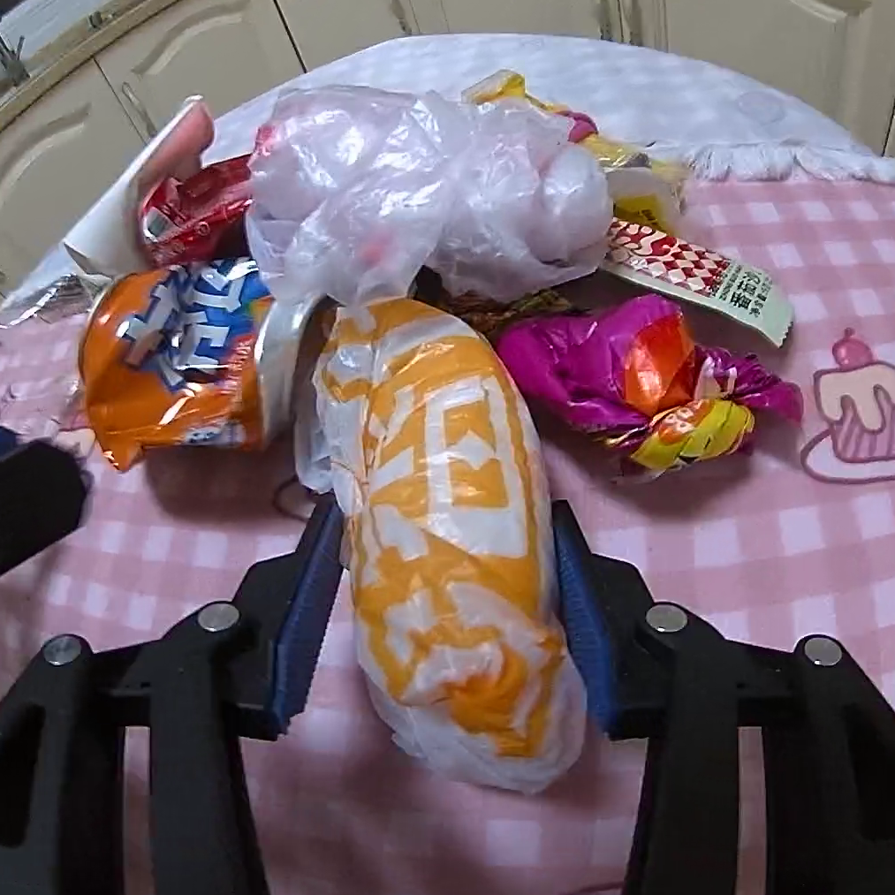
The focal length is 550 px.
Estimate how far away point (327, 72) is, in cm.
35.0
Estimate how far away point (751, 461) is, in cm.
12.8
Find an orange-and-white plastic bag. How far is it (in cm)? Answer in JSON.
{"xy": [428, 434], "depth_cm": 10.7}
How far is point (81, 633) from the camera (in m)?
0.143
